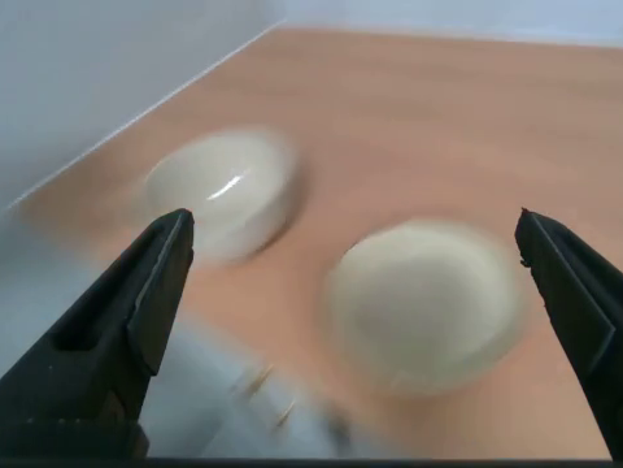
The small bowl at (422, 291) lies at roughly 0.348 meters from the camera.
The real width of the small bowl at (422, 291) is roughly 0.151 meters.
